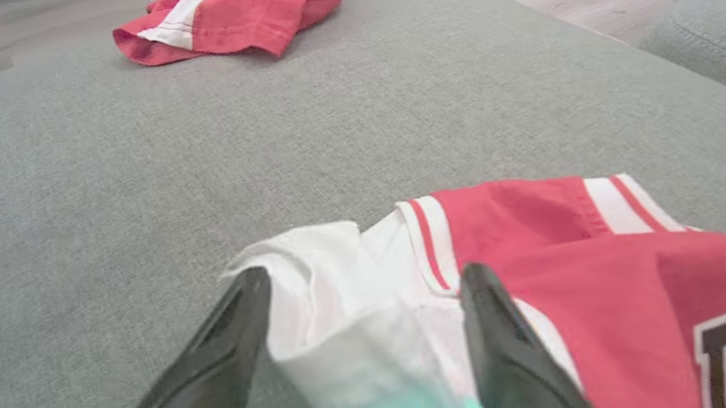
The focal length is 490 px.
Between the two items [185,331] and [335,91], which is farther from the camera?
[335,91]

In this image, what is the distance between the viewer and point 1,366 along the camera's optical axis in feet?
0.643

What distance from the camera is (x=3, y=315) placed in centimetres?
21.5

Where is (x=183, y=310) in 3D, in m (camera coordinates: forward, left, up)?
(0.198, 0.074, -0.044)

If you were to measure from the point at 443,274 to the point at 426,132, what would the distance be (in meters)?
0.111

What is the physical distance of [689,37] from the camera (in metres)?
0.477

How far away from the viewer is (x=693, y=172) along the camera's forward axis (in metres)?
0.239

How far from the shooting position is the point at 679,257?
14.1 cm

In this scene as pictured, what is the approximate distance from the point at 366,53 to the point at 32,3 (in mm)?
1671

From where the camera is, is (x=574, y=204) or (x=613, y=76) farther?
(x=613, y=76)

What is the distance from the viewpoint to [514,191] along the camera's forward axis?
0.203m

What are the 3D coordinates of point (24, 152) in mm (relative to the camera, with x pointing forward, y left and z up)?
(303, 212, 33)

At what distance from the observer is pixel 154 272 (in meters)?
0.214

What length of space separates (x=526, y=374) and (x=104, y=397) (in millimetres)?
166

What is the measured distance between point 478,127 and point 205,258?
15.9 centimetres

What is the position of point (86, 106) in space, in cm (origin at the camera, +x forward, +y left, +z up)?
(32.9, 18.5, 6.5)

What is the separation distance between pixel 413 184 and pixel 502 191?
0.153ft

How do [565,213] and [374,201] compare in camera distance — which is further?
[374,201]

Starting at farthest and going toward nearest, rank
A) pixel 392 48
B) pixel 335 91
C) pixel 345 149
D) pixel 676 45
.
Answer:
pixel 676 45, pixel 392 48, pixel 335 91, pixel 345 149

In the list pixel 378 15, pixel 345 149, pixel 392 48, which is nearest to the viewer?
pixel 345 149

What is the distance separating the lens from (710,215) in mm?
214

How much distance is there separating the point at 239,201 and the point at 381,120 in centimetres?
9.4

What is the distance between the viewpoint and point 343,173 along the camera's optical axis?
247mm
